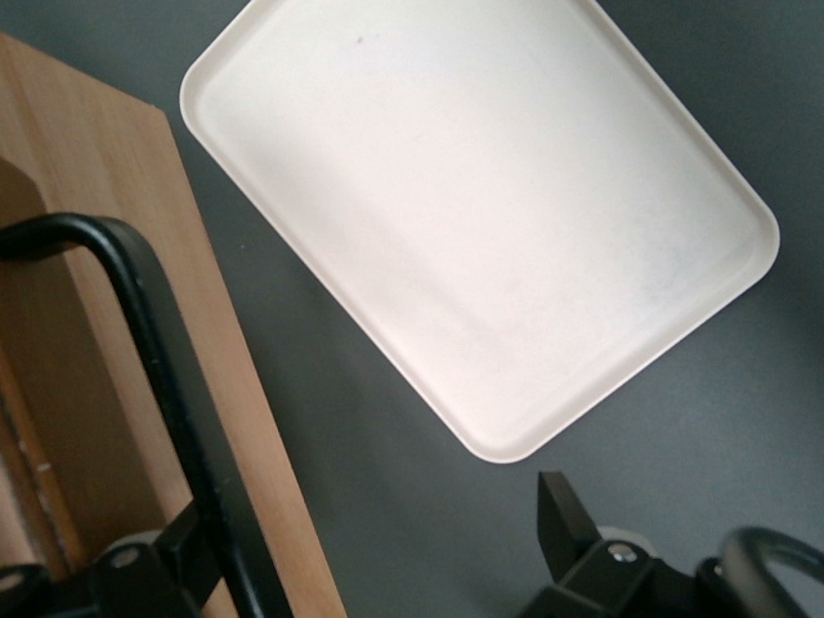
Prompt: I'm aiming for the black handle seen at <168, 386>: left or right from here?
Response: left

Prompt: In the wrist camera's image, what's the vertical gap between the black handle seen at <168, 386> and the gripper's pointing direction?
Response: up by 4.2 cm

